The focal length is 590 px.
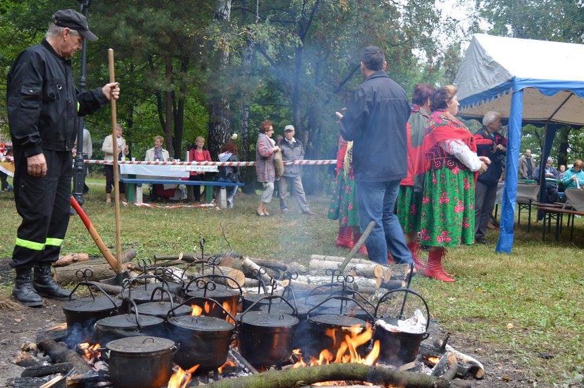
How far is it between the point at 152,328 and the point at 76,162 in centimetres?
898

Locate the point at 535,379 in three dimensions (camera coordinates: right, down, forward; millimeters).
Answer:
(1472, 1124, 3587)

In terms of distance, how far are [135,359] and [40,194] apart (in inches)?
86.8

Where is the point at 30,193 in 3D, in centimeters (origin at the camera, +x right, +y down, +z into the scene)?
(-197, -1, 436)

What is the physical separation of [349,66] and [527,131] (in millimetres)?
17156

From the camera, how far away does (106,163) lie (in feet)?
43.6

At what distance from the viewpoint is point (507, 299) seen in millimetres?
5672

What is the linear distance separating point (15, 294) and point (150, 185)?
11.7m

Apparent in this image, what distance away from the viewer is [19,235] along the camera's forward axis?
4418 mm

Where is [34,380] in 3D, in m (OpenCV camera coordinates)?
(-1.32, 0.95, 2.93)

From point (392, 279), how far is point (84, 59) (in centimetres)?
818

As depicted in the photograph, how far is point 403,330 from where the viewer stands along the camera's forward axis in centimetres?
338

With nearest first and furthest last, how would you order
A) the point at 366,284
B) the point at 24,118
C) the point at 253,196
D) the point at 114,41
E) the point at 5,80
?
the point at 24,118 < the point at 366,284 < the point at 114,41 < the point at 253,196 < the point at 5,80

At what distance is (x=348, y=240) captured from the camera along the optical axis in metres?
8.09

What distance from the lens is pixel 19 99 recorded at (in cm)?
424

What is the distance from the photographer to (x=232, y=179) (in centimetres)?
1496

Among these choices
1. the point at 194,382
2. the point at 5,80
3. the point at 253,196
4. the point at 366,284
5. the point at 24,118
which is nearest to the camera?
the point at 194,382

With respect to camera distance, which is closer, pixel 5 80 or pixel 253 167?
pixel 253 167

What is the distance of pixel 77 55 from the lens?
20.8 metres

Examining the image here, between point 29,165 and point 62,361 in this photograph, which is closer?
point 62,361

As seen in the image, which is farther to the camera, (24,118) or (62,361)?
(24,118)

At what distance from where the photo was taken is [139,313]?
334cm

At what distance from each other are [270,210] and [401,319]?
9851 mm
